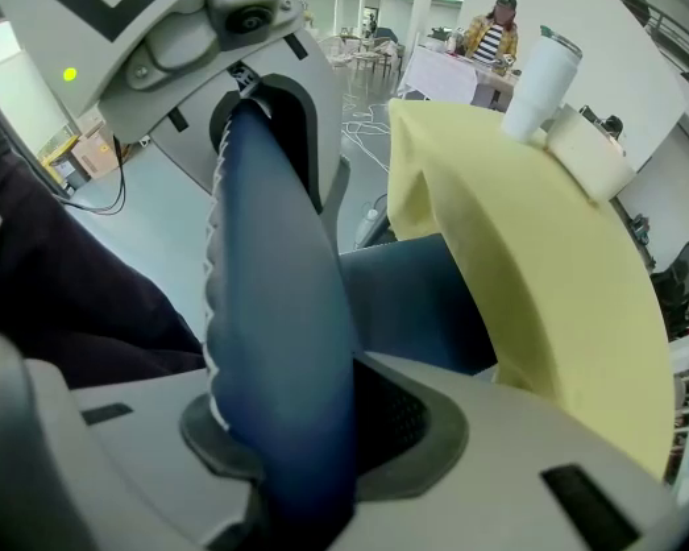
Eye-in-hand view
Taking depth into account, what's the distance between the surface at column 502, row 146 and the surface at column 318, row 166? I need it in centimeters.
about 40.7 cm
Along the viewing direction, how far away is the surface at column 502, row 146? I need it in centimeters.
about 28.8 cm
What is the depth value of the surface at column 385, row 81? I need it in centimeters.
about 234.9 cm
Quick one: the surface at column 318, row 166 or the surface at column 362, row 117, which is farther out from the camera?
the surface at column 362, row 117
